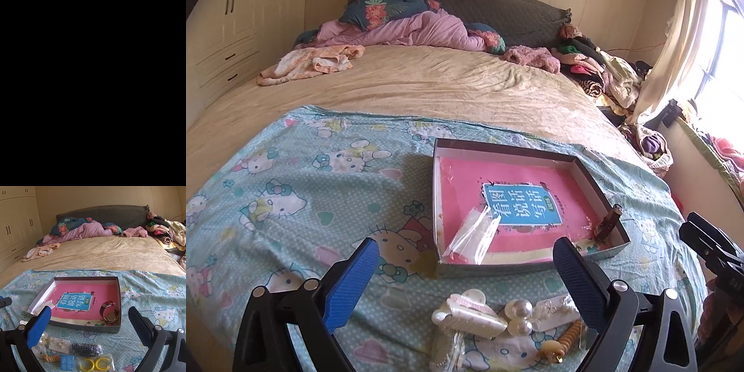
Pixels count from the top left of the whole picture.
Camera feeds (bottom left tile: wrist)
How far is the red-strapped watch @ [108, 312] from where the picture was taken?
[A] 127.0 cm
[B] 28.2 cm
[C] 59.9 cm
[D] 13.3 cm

B

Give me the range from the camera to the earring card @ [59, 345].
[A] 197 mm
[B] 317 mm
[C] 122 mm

A

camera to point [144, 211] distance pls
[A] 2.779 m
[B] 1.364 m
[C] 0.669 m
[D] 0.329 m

B

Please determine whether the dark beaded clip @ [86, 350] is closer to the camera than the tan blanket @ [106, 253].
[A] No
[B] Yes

B

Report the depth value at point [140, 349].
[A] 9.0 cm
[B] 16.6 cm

B

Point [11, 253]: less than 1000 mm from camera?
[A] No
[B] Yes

A

